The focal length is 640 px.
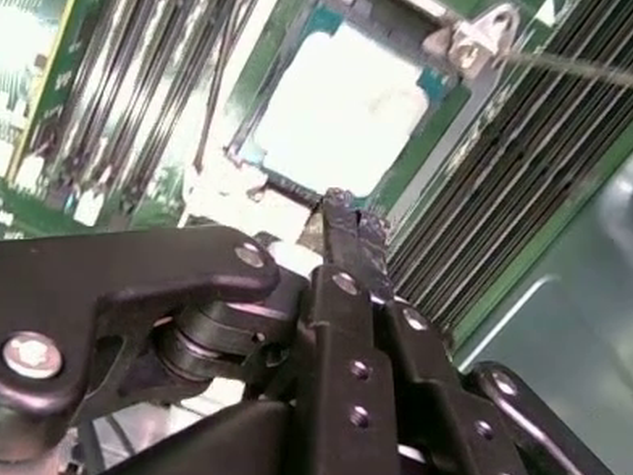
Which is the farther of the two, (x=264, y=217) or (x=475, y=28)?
(x=264, y=217)

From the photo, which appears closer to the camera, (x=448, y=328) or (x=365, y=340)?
(x=365, y=340)

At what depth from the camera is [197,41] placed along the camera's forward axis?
194 millimetres

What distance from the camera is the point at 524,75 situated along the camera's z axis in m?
0.204

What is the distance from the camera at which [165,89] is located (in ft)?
0.658

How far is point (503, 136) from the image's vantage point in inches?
8.35

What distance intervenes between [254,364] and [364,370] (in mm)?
25

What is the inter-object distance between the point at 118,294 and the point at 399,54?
0.442 feet

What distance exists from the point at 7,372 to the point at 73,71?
0.146 m

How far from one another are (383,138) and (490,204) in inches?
1.85

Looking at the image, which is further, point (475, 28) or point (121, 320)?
point (475, 28)

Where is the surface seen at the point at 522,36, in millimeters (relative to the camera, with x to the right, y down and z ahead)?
(61, -60, 199)

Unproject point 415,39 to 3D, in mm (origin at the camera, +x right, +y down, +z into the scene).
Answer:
(29, -58, 196)

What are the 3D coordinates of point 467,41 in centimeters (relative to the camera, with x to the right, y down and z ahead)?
(4.4, -5.7, 19.4)

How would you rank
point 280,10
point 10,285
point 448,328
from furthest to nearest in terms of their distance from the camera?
1. point 448,328
2. point 280,10
3. point 10,285

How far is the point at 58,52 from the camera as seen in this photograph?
16.7 centimetres

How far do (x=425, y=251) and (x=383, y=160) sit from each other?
4.2cm

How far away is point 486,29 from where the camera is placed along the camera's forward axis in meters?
0.196

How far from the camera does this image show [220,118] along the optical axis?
20.5 centimetres

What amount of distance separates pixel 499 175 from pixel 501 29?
0.046m

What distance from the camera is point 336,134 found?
0.203 metres

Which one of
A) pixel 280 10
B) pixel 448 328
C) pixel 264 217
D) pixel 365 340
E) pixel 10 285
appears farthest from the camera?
pixel 448 328

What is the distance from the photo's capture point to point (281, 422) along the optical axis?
3.30 inches
